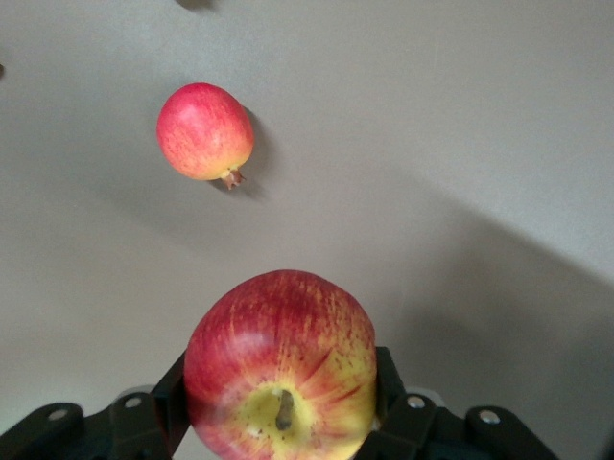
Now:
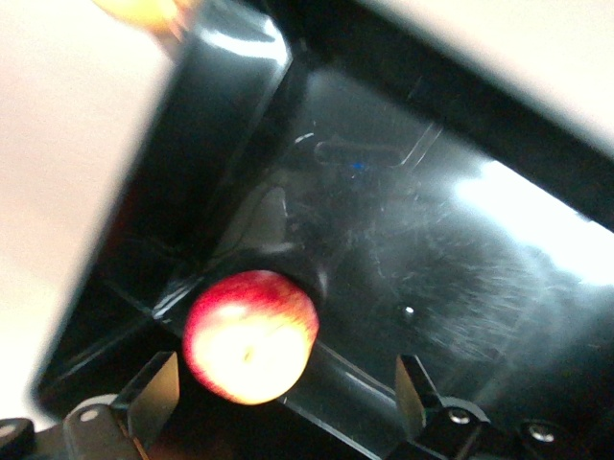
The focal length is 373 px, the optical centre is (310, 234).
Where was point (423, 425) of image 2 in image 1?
on the gripper
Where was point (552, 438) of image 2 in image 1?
on the gripper
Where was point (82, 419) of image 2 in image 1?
on the gripper
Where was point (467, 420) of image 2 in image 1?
on the gripper
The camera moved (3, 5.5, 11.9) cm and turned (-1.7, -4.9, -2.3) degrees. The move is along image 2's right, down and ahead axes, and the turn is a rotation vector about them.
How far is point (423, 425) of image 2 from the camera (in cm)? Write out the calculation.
Match in image 1: it moves with the camera, so can't triangulate
Depth ≈ 10.9 cm
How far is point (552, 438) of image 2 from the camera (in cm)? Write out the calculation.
Match in image 1: it moves with the camera, so can't triangulate
Depth ≈ 9.3 cm
